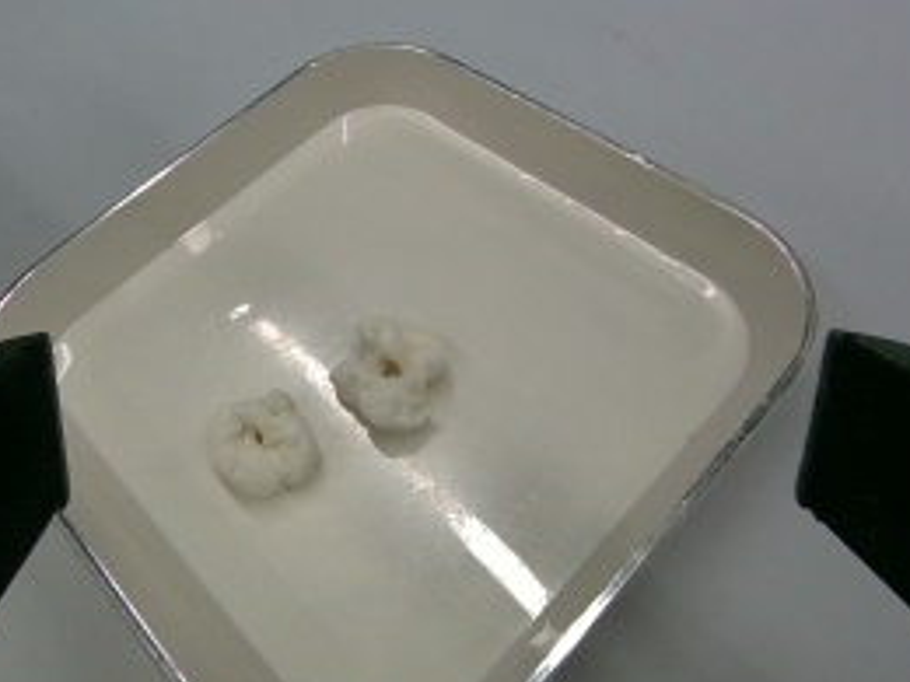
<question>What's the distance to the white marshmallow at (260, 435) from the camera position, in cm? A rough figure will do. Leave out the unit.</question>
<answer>16</answer>
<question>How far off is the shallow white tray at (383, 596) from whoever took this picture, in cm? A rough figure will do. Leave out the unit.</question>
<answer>15</answer>
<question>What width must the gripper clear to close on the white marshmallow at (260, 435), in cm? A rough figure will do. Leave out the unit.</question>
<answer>2</answer>
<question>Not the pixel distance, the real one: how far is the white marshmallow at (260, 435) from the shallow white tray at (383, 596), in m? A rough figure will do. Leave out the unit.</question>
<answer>0.04</answer>
